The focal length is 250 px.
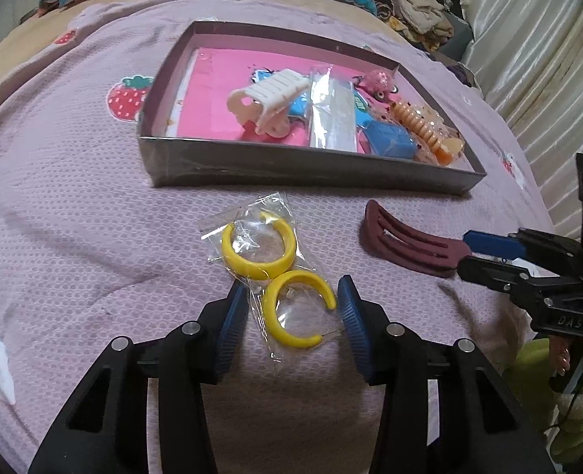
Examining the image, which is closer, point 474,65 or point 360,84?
point 360,84

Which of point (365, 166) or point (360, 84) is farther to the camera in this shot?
point (360, 84)

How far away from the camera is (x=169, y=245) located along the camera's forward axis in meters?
0.119

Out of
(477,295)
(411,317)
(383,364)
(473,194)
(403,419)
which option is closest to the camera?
(403,419)

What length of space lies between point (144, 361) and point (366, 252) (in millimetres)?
134

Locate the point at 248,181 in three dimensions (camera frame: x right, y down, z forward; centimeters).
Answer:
(-2.6, -3.3, 14.4)

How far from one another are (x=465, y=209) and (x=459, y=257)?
84 millimetres

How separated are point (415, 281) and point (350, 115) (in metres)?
0.132

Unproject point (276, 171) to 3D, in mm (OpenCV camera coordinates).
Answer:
(-9, -38, 140)

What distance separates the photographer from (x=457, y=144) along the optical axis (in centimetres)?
18.8

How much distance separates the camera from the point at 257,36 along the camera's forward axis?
22.6cm

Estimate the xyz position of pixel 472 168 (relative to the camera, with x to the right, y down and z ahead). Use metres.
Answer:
(0.198, -0.072, 0.209)

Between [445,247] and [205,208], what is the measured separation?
171 mm

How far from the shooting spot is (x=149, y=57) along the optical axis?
0.609ft

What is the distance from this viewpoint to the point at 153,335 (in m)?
0.099

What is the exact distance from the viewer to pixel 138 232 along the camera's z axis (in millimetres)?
116

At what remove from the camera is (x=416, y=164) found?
6.07 inches

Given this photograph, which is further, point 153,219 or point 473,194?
point 473,194

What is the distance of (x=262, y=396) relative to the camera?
0.101m

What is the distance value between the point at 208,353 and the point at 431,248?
0.159 meters

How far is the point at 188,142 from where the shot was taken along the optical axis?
0.354 ft

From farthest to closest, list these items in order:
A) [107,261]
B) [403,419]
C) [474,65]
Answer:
[474,65], [107,261], [403,419]

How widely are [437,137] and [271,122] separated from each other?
0.154m
